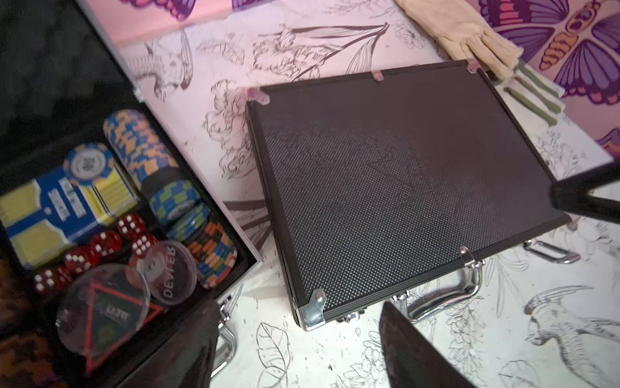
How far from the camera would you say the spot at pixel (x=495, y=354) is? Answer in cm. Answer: Maybe 22.2 centimeters.
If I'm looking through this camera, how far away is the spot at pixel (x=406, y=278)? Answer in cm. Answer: Close to 17.3 centimeters.
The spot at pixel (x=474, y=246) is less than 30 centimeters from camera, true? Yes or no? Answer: yes
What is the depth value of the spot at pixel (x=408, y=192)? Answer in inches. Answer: Somewhere near 7.9 inches.
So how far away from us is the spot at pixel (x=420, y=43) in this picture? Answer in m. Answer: The depth is 0.374 meters.
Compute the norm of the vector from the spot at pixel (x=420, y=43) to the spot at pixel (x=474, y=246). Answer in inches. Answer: Best guess: 13.4 inches.
